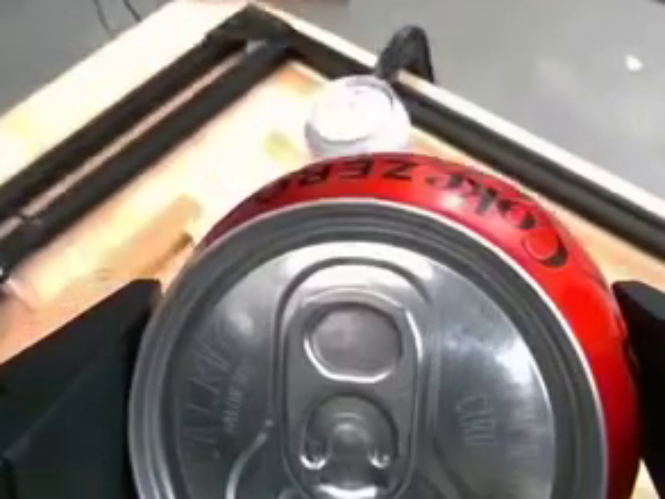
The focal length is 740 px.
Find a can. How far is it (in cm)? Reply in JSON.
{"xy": [382, 411], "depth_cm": 8.5}
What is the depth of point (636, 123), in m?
1.68
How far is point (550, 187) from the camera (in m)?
0.52
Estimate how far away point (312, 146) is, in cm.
45.1
